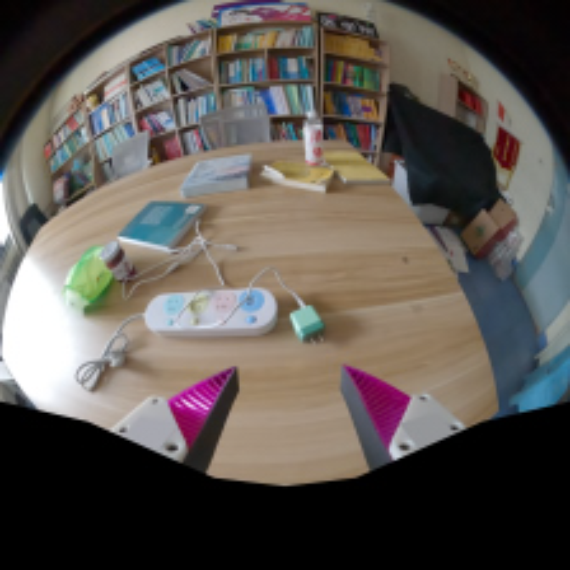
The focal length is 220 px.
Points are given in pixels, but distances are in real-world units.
[request] I'd like to know the distance between the point at column 189, row 189 and the point at column 459, row 268.
[reply] 1.74 m.
[request] At what distance from the camera does the point at column 265, row 291 appear?
[reply] 0.36 m.
[request] Is the point at column 380, row 153 set back farther from the camera than the point at column 444, row 184?
[reply] Yes.
[request] At what distance from the camera does the point at column 189, row 189 appear?
[reply] 0.59 m.
[request] Please tell me whether the point at column 441, row 288 or the point at column 441, row 164 is farther from the camera.
[reply] The point at column 441, row 164.
